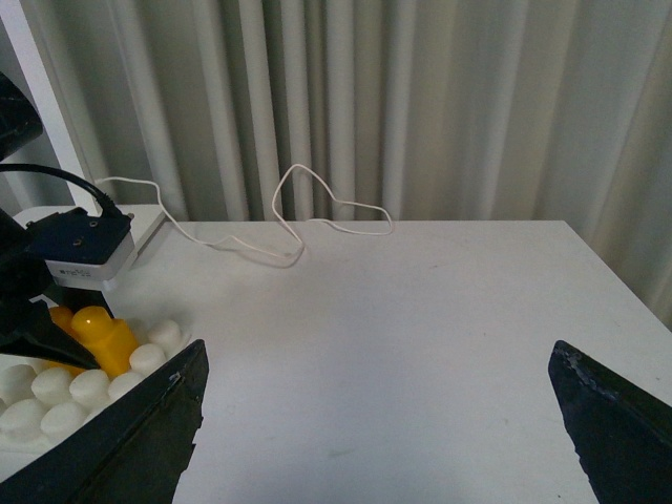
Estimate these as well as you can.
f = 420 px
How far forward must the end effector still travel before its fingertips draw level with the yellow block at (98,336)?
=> Approx. 151 millimeters.
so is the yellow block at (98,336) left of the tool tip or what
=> yes
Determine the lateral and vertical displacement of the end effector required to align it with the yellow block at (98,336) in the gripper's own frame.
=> Left by 178 millimeters, down by 128 millimeters.
